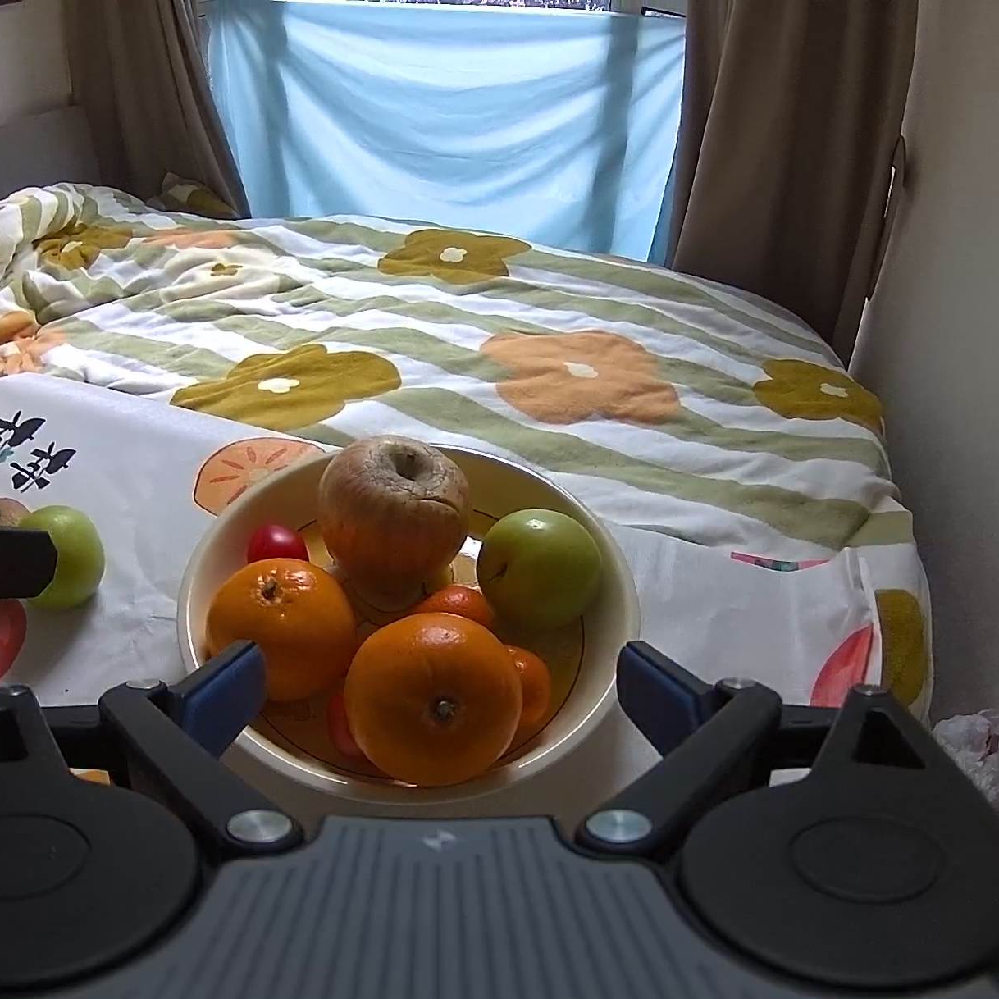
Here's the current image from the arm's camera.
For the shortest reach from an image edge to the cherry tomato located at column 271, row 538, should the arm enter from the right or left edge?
Left.
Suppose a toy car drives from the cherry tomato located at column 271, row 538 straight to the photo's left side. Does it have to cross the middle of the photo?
No.
